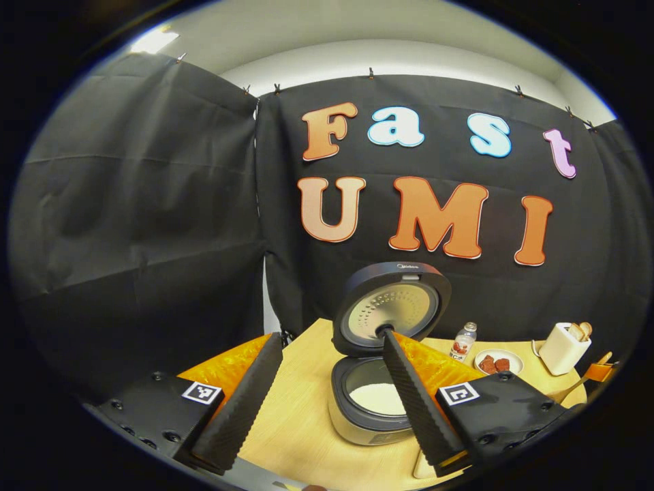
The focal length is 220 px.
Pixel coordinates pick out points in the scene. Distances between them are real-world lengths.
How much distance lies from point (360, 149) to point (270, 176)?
474 millimetres

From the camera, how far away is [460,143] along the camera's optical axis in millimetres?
644

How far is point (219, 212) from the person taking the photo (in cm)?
82.7

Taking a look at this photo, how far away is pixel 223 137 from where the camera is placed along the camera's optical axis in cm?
81.5

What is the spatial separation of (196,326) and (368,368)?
0.669 metres

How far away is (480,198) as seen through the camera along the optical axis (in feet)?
2.094

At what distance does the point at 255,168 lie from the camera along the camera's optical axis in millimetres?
1040

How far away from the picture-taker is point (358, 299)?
35.3cm

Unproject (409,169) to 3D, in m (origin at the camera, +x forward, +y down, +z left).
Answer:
(0.743, -0.330, -0.312)

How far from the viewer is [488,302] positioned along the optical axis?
64.4 centimetres

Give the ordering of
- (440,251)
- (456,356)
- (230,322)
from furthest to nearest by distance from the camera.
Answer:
(230,322)
(440,251)
(456,356)

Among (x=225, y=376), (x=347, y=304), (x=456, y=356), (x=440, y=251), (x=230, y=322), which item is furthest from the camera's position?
(x=230, y=322)

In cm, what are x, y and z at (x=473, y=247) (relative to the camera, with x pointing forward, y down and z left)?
(66.4, 0.8, -53.0)

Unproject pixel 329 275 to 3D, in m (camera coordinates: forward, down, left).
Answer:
(0.964, 0.154, -0.011)

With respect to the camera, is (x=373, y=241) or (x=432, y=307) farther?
(x=373, y=241)

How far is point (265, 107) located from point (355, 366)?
4.582ft

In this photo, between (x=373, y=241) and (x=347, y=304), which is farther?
(x=373, y=241)

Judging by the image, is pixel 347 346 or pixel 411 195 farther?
pixel 411 195

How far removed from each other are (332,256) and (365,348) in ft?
1.820

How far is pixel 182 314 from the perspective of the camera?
63.7 cm

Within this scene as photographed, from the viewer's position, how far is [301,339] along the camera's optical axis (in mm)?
720

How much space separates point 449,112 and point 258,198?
1013mm

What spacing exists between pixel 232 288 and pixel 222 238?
25.7 centimetres
